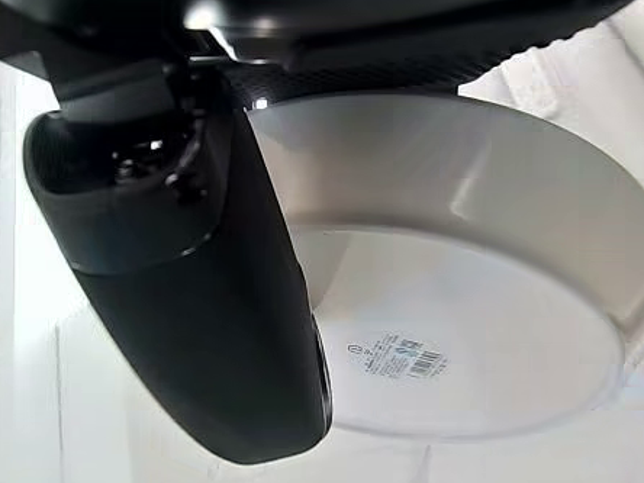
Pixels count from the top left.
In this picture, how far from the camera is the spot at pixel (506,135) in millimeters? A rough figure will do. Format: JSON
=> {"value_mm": 114}
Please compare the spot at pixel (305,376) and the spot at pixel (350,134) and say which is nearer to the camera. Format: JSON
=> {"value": "spot at pixel (305,376)"}
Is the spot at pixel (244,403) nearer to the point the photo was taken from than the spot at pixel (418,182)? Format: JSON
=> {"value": true}
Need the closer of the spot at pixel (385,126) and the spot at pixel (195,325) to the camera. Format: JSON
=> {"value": "spot at pixel (195,325)"}
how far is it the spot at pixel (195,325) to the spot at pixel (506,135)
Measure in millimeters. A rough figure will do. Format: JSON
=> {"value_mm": 91}
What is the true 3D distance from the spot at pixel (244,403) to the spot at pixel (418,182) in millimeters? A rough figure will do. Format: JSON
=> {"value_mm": 66}
